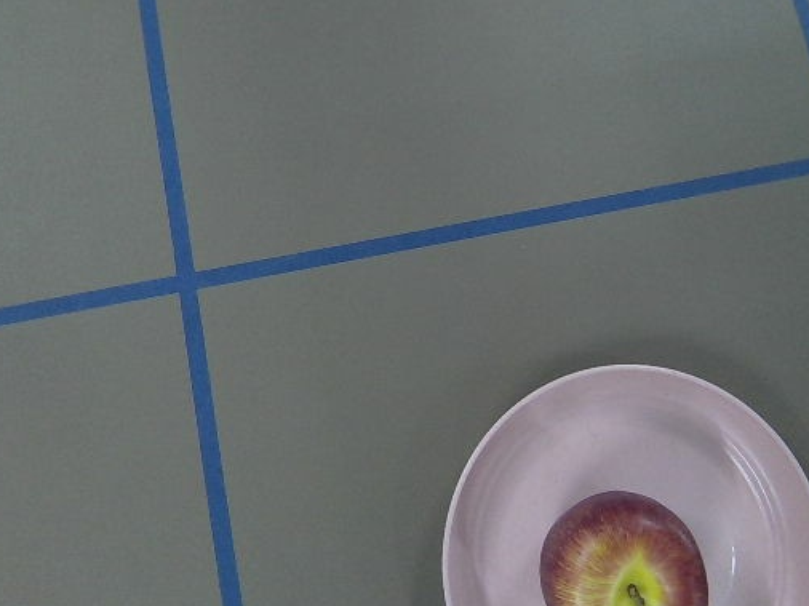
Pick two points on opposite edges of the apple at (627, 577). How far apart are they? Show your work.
True size ≈ 7.3 cm
Opposite edges: (548, 604), (699, 554)
Apparent size = √((699 − 548)² + (604 − 554)²) = 159 px
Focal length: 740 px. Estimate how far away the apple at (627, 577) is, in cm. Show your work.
Depth = focal length × true size ÷ apparent size = 740 × 7.3 ÷ 159 = 34.0 cm
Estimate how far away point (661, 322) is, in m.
0.43
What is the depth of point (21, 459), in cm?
40.0
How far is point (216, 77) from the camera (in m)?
0.45
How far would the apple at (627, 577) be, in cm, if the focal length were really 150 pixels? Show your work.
Depth = focal length × true size ÷ apparent size = 150 × 7.3 ÷ 159 = 6.9 cm
